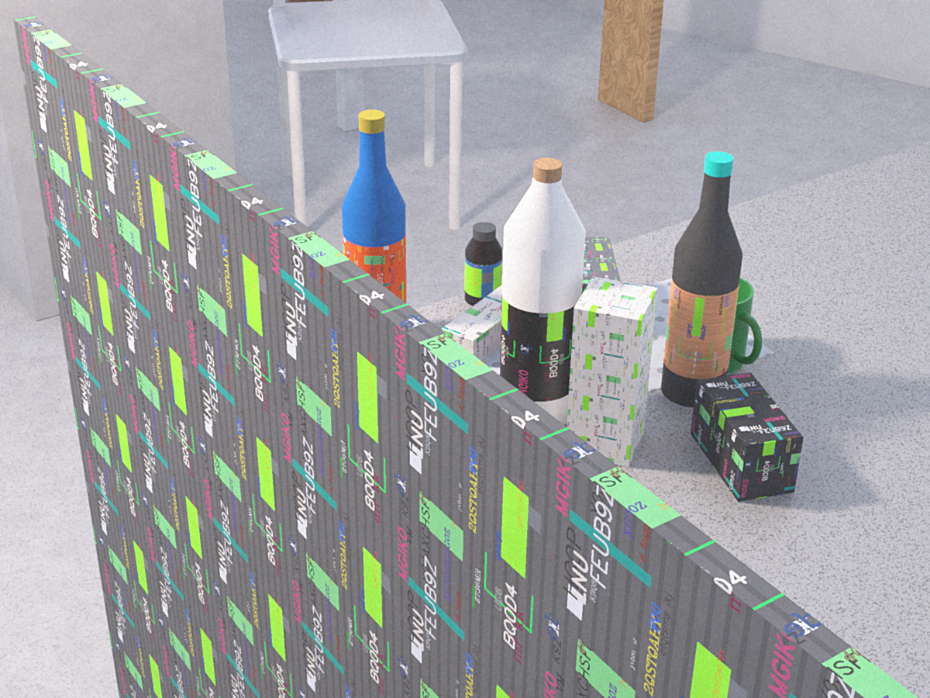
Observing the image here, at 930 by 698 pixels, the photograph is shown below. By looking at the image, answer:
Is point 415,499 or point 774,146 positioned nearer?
point 415,499

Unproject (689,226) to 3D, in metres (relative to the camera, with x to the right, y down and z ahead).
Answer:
(0.250, -0.137, 1.597)

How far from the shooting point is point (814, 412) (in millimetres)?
1675

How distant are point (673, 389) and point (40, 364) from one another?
1742 mm

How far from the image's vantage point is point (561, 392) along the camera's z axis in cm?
161.4

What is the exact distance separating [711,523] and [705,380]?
177mm

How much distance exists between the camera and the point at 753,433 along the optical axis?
4.941 feet

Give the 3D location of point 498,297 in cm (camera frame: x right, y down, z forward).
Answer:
(4.3, -6.5, 181.6)

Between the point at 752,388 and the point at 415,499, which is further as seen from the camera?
the point at 752,388

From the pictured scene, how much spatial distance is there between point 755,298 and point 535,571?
44.01 inches

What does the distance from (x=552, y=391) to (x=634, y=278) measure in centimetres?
39.1

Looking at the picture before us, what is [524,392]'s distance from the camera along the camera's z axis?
1609mm

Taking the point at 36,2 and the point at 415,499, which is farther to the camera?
the point at 36,2

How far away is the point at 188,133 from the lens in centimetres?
316.0

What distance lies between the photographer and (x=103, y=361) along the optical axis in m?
1.492

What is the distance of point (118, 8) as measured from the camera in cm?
293.7

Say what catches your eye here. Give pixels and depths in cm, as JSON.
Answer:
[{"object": "box", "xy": [745, 437], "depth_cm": 150.1}]

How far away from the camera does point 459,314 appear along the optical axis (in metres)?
1.857
